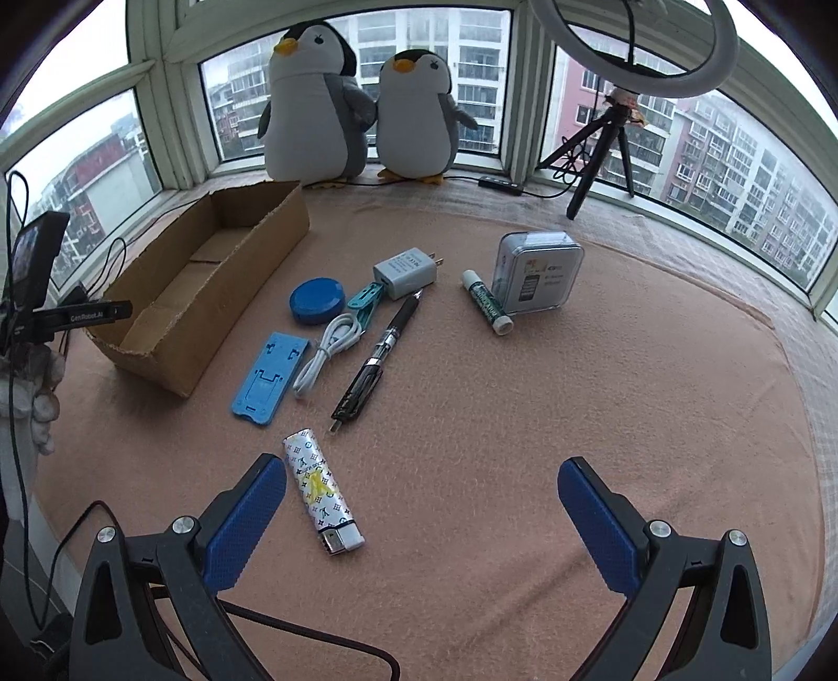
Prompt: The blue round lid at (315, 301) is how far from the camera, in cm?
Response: Around 26.7 centimeters.

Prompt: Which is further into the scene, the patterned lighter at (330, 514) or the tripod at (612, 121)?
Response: That would be the tripod.

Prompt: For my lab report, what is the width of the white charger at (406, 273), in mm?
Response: Maybe 52 millimeters.

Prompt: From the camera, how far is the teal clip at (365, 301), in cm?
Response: 25.1 centimeters, roughly.

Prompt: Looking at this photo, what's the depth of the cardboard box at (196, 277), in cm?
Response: Depth: 31.2 centimeters.

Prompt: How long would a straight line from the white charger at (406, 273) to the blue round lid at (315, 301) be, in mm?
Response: About 82 millimeters.

